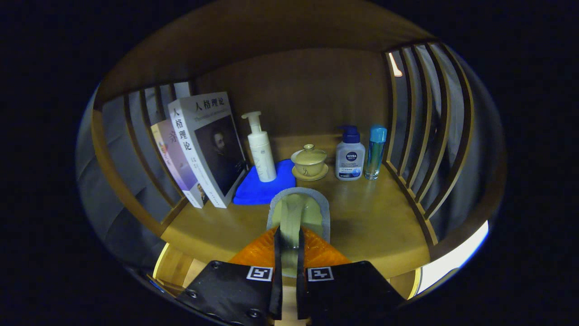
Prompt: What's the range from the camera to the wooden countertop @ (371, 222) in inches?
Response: 8.6 inches

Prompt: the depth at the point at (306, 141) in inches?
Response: 14.9 inches

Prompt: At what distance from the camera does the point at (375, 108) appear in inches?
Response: 11.6 inches

